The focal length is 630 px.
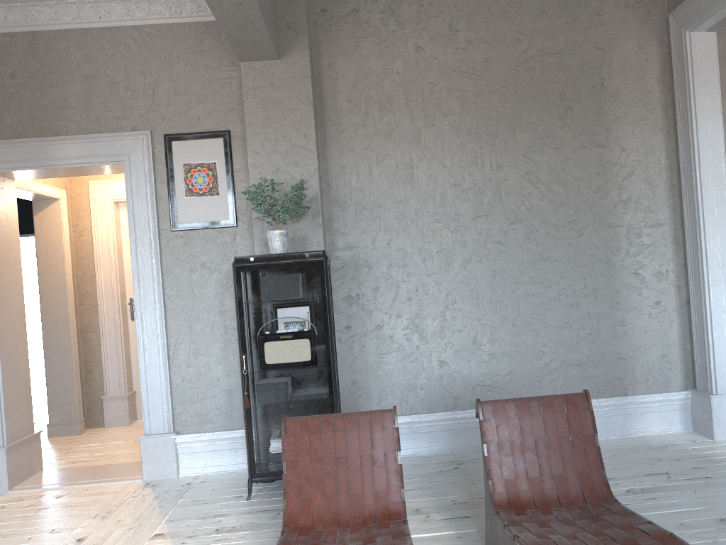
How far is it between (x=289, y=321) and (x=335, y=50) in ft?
6.48

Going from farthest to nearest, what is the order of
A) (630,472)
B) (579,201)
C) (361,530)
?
(579,201), (630,472), (361,530)

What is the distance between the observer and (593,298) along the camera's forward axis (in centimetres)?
451

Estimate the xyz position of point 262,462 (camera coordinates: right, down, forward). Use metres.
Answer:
(-0.77, 1.14, 3.78)

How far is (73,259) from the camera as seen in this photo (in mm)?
6095

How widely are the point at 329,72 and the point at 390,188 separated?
92cm

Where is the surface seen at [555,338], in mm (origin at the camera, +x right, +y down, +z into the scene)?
(1184, 469, 4495)

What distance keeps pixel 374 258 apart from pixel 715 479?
97.8 inches

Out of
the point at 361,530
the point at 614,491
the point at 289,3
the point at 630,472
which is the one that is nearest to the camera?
the point at 361,530

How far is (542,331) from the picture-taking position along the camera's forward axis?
4.49 m

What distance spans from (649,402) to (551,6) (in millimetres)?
2916

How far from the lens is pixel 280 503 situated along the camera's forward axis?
3.68 m

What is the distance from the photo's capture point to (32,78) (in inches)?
170

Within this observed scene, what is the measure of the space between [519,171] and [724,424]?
2.22m

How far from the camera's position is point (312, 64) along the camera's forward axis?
442 cm

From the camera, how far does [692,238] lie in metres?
4.38

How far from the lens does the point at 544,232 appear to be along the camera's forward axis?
449 cm

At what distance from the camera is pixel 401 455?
4415 mm

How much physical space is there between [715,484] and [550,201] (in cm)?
207

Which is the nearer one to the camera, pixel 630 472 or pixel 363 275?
pixel 630 472

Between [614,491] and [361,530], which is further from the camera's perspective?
[614,491]

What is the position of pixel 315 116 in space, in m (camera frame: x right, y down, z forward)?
(-0.51, -1.07, 4.31)

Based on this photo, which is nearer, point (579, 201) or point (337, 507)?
point (337, 507)
